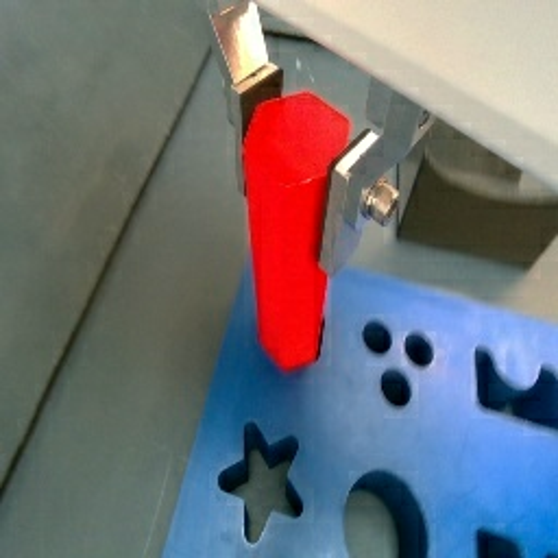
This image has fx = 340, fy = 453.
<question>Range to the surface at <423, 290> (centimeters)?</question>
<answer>About 23.6 cm.</answer>
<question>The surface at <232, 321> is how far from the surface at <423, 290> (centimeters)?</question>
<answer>About 13.3 cm.</answer>
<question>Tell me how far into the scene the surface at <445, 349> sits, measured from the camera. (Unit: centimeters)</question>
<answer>About 21.7 cm.</answer>
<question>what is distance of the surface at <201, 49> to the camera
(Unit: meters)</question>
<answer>About 0.455 m.</answer>
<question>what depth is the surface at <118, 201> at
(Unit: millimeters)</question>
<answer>About 325 mm.</answer>
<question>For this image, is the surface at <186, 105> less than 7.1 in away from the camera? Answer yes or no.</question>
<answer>No.</answer>
